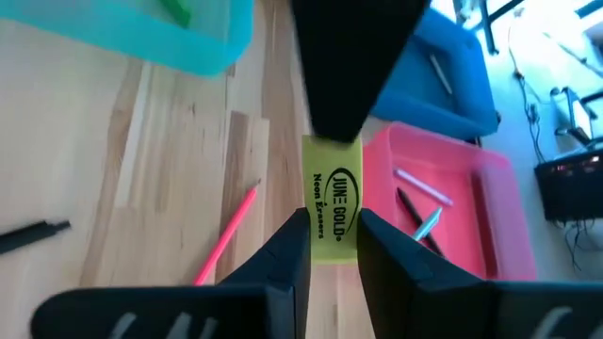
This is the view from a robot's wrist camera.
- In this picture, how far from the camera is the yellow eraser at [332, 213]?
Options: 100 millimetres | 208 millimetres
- 100 millimetres
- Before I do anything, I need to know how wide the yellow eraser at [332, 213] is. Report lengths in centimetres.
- 1.8 centimetres
